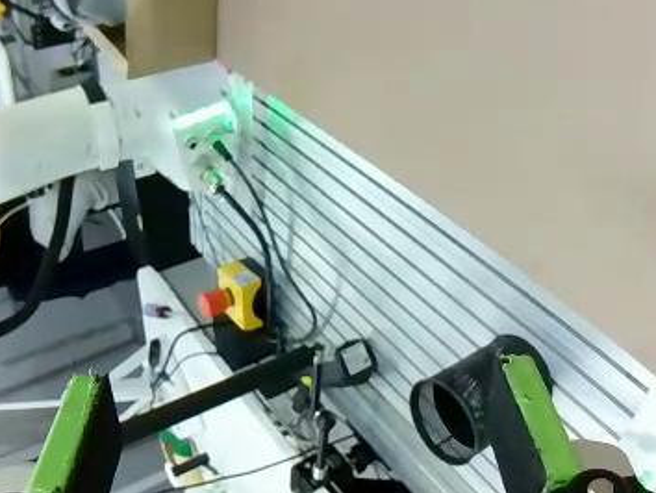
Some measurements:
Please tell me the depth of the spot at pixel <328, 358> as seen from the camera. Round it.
roughly 89 cm
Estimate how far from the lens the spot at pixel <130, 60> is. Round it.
roughly 54 cm
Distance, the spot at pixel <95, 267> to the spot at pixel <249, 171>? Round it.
roughly 237 cm
